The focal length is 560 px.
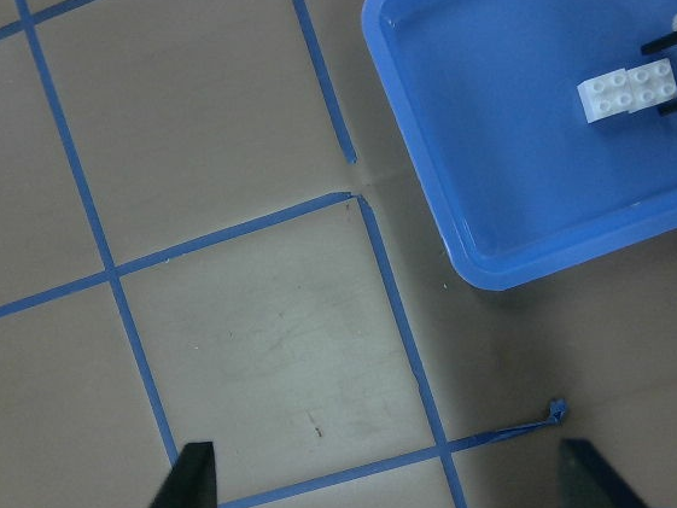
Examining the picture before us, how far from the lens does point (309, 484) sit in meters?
0.513

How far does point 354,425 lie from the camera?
503 millimetres

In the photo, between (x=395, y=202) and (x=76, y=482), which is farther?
(x=76, y=482)

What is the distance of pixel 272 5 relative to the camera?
48.2cm

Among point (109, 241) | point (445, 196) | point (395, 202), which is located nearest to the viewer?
point (445, 196)

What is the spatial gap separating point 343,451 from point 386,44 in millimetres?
353

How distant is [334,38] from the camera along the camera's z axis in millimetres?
478

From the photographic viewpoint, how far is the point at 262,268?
502 millimetres

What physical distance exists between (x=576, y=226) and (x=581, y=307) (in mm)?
69

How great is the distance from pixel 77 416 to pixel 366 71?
0.415 m

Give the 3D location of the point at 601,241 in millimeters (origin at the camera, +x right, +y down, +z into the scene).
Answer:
(207, -10, 437)

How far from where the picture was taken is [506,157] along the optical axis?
46.8 centimetres

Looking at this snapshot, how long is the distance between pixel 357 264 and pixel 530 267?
0.144 m

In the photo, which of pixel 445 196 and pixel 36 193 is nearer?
pixel 445 196

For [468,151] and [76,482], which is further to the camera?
[76,482]

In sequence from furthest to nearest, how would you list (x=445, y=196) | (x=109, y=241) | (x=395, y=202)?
(x=109, y=241) > (x=395, y=202) > (x=445, y=196)

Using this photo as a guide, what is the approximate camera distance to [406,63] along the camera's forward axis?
0.470 metres

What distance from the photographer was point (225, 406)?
51.6 cm

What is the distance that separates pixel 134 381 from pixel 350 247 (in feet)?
0.781

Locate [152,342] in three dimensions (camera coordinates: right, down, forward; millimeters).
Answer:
(-171, 81, 519)

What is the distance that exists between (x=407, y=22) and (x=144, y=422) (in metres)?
0.430

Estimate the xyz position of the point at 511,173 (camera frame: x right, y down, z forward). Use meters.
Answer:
(0.145, -0.068, 0.468)

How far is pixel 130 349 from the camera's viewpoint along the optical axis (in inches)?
20.58
